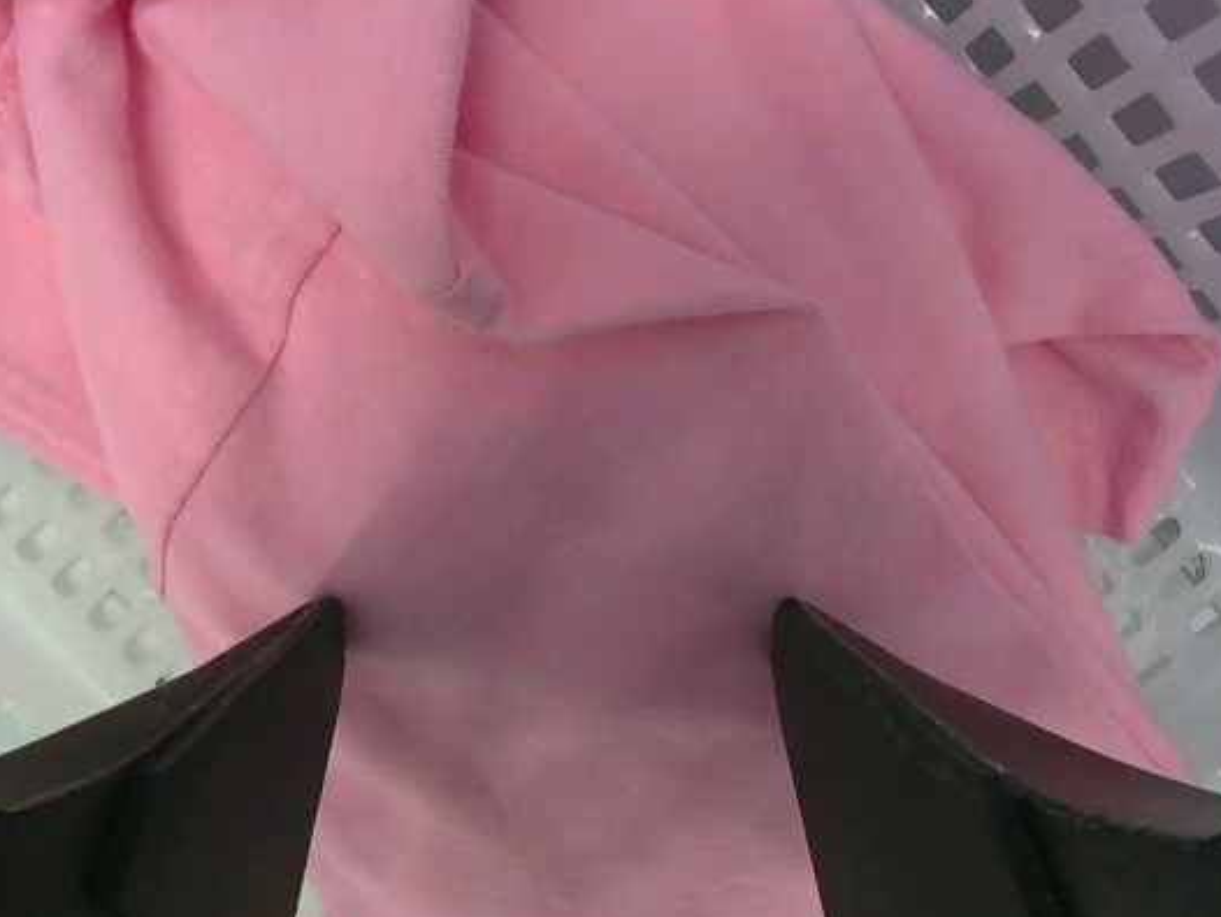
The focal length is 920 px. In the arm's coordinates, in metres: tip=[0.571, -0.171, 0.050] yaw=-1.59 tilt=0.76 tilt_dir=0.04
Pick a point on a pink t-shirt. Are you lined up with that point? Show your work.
Pink t-shirt: pixel (569, 305)
Where the gripper would land if lowered vertically: (555, 625)
Offset right in the picture ≈ 0.003 m
Offset up in the picture ≈ 0.050 m
Picture right, in the arm's axes = (cos(yaw), sin(yaw)) = (cos(-1.59), sin(-1.59)) = (-0.019, -1.000)
Picture up, in the arm's axes = (-sin(yaw), cos(yaw)) = (1.000, -0.019)
Move = offset right * picture right + offset up * picture up = 0.003 * (-0.019, -1.000) + 0.050 * (1.000, -0.019) = (0.050, -0.004) m
New position = tip + move = (0.571, -0.171) + (0.050, -0.004) = (0.621, -0.175) m
Length of the move = sqrt(0.050^2 + (-0.004)^2) = 0.050 m
Lined up (within 0.02 m)? 0.050 >= 0.02, so no
